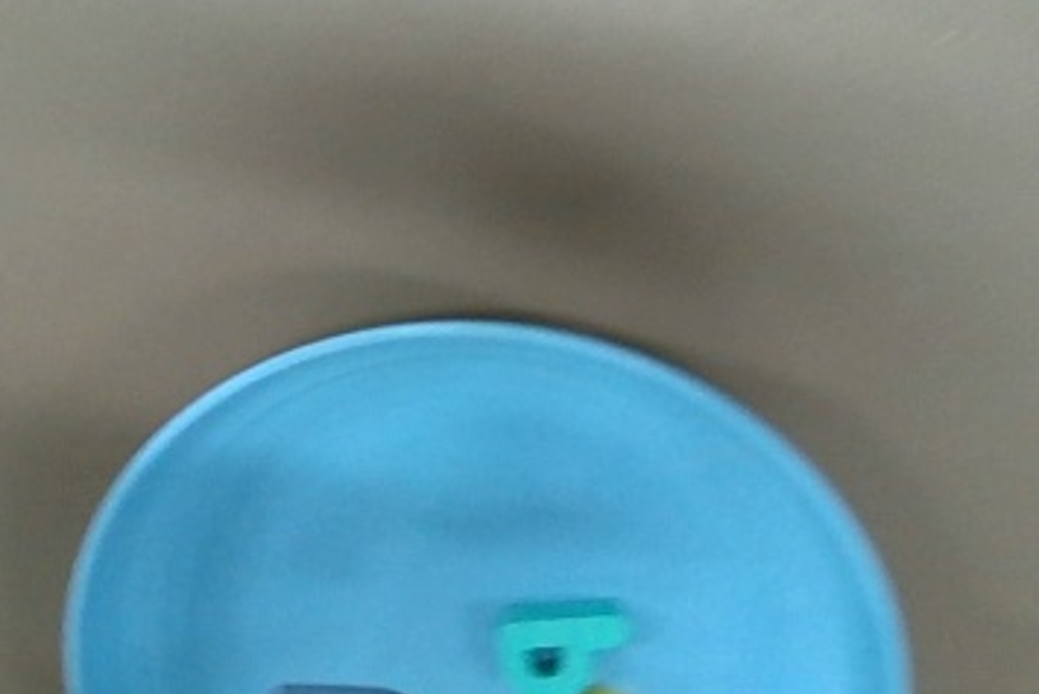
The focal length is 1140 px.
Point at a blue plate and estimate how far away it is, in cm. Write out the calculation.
Position in the image: (338, 519)
Opposite edges: (89, 535), (906, 672)
Apparent span = √((906 - 89)² + (672 - 535)²) = 828 px
Physical span ≈ 18.6 cm
Depth = focal length · physical span / apparent span = 1140 · 18.6 / 828 = 25.6 cm
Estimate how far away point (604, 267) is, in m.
0.252
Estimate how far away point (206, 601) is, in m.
0.283
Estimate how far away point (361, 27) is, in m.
0.241
